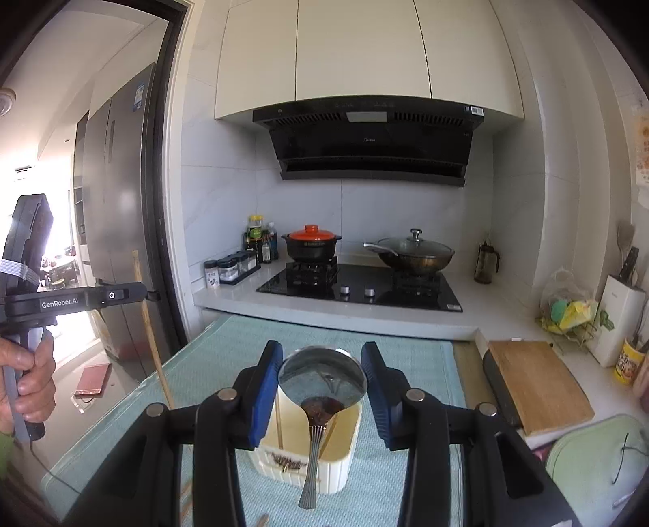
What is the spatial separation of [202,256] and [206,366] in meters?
0.517

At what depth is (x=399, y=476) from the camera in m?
0.312

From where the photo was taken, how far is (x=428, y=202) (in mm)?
1096

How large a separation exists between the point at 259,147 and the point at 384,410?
1.440 m

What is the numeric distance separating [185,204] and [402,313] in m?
0.863

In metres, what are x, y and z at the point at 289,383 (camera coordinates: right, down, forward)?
(-0.014, 0.044, 0.100)

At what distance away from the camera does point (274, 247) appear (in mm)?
1327

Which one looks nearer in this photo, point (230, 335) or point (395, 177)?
point (230, 335)

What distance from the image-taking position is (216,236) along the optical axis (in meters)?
1.029

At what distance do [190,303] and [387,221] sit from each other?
0.973m

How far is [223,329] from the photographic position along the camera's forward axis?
0.773 metres

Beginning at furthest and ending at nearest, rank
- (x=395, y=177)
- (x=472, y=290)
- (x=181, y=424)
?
1. (x=395, y=177)
2. (x=472, y=290)
3. (x=181, y=424)

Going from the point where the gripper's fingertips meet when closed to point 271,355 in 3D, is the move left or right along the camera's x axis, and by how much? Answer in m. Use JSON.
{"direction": "left", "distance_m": 0.023}

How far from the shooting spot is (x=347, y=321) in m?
0.755

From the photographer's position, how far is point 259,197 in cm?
130.9

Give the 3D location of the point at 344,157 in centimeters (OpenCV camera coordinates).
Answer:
(10.6, -54.9, 100.9)

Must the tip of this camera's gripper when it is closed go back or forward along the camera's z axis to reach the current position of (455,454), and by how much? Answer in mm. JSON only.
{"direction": "forward", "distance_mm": 199}

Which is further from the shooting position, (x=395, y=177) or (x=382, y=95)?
(x=395, y=177)

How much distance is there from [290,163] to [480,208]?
0.968 metres

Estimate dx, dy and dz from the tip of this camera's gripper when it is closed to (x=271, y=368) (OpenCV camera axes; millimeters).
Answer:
(-21, 0, -32)

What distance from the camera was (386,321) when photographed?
72.0 centimetres

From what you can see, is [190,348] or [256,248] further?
[256,248]

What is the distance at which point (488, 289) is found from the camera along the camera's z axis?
921 mm

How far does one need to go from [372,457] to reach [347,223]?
3.523 feet

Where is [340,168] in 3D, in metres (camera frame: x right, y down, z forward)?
(0.094, -0.524, 1.080)

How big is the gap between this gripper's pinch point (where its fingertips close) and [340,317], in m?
0.634

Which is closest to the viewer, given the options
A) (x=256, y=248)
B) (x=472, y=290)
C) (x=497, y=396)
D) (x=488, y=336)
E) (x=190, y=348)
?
(x=497, y=396)
